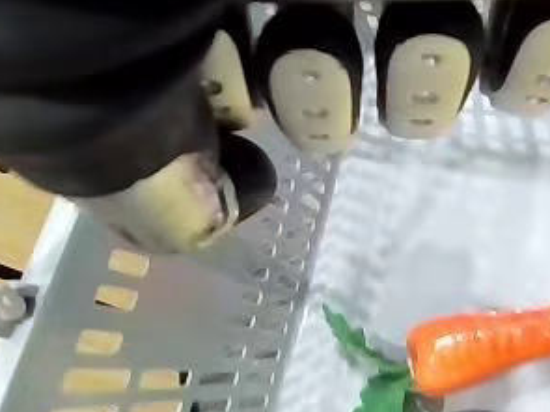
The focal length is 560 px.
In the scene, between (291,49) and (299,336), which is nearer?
(291,49)

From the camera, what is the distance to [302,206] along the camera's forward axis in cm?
34.0

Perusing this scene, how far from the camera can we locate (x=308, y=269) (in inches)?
13.82

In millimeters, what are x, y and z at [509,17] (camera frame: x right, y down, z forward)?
(36, -29, 82)

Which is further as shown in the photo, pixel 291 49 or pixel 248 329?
pixel 248 329

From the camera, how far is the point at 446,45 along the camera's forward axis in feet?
0.270

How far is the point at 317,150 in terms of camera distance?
112 mm

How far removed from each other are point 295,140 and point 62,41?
0.196 feet

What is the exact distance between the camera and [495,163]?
32.2cm

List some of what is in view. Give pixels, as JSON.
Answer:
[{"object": "pale grey perforated plastic basket", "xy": [110, 396]}]

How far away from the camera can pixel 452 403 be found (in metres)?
0.298

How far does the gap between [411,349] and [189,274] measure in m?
0.126

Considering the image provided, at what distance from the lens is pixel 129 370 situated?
244 millimetres

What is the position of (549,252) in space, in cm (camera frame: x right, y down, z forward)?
(14.8, 2.5, 29.6)

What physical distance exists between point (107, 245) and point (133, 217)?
0.134 m

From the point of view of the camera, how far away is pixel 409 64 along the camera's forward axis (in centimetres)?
8.7

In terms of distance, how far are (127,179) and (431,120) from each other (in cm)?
5.5

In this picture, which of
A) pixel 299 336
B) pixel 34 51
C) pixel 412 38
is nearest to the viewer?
pixel 34 51
